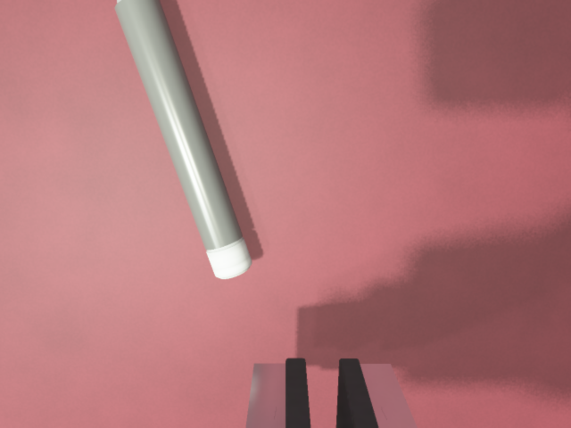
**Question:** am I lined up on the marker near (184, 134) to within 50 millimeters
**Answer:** No.

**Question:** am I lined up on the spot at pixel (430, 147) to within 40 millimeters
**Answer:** No.

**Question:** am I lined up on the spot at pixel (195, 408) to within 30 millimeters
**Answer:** No.

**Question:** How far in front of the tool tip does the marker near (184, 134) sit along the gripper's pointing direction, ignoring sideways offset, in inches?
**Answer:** 0.7 inches.

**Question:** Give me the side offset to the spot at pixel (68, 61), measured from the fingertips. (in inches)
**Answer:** 2.9 inches to the left.

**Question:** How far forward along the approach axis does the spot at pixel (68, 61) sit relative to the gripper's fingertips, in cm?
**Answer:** 3.0 centimeters.

